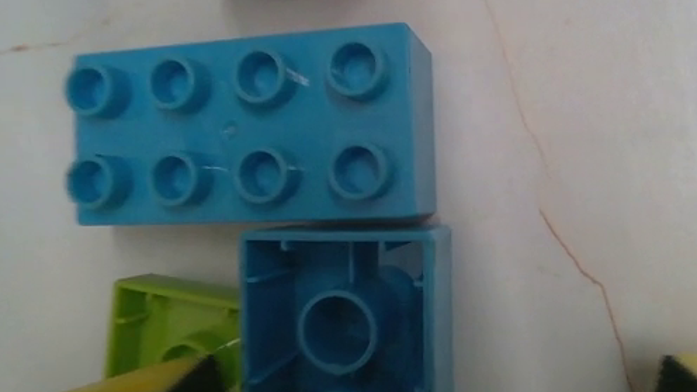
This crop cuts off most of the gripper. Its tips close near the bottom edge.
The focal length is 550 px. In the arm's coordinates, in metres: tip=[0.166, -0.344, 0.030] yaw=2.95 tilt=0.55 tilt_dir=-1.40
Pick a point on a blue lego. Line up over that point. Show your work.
Blue lego: pixel (304, 124)
Where the gripper would land: (437, 384)
Offset right in the picture ≈ -0.020 m
Offset up in the picture ≈ 0.044 m
Picture right, in the arm's axes = (cos(yaw), sin(yaw)) = (cos(2.95), sin(2.95)) = (-0.982, 0.190)
Picture up, in the arm's axes = (-sin(yaw), cos(yaw)) = (-0.190, -0.982)
Move = offset right × picture right + offset up × picture up = -0.020 × (-0.982, 0.190) + 0.044 × (-0.190, -0.982) = (0.011, -0.047) m
Target = tip + move = (0.166, -0.344) + (0.011, -0.047) = (0.177, -0.391) m
Distance to move = √(0.011² + (-0.047)²) = 0.048 m
Lined up already (within 0.02 m)? 0.048 ≥ 0.02, so no
